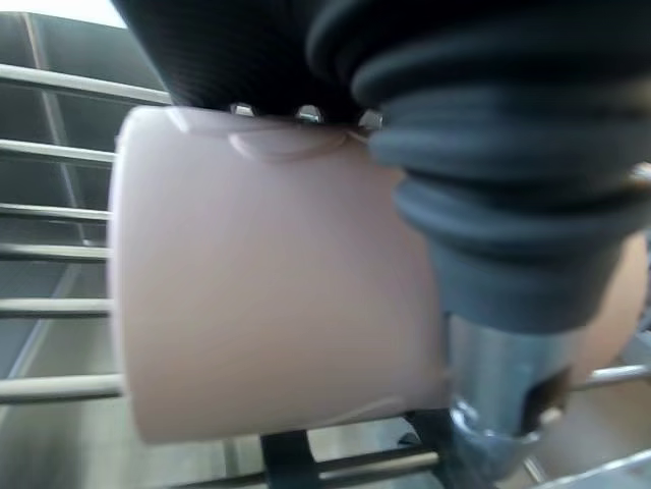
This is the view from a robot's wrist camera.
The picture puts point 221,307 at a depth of 6.4 cm.
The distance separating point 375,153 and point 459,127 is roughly 1.8 cm.
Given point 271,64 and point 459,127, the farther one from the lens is point 271,64.
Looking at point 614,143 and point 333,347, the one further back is point 333,347.
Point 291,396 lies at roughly 7.2 cm from the camera.
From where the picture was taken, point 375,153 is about 6.0 cm away.
